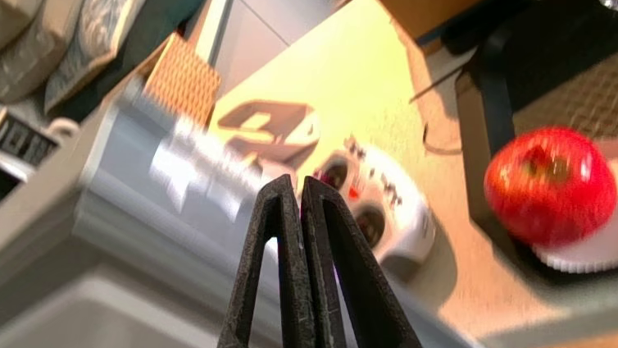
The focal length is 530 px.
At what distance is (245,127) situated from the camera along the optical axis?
91.3 cm

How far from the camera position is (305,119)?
79.2 centimetres

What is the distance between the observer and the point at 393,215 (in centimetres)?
48.0

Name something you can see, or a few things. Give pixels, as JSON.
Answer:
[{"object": "apple", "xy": [549, 185]}]

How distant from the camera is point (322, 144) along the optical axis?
0.723m

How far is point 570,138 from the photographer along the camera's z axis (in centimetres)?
39.5
